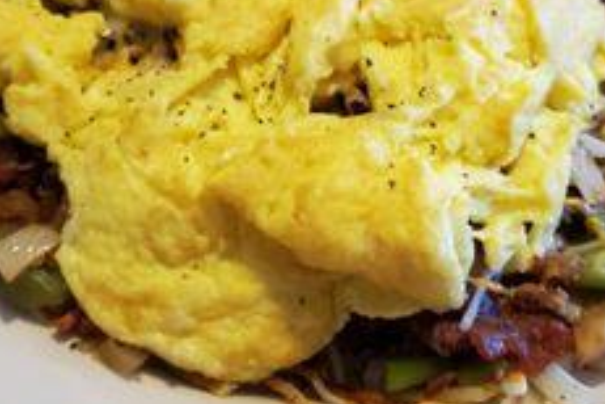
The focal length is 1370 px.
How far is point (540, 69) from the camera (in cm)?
36.6
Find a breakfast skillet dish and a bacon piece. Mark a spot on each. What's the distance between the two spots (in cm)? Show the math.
Breakfast skillet dish: at (333, 153), depth ≈ 34.2 cm
Bacon piece: at (506, 339), depth ≈ 34.8 cm
Offset in the image plane ≈ 6.5 cm
Depth offset = 34.8 − 34.2 = 0.6 cm
Total distance = √(offset in the image plane² + depth offset²) = √(6.5² + 0.6²) = 6.5 cm
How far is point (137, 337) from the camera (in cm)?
35.4
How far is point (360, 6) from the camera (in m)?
0.37
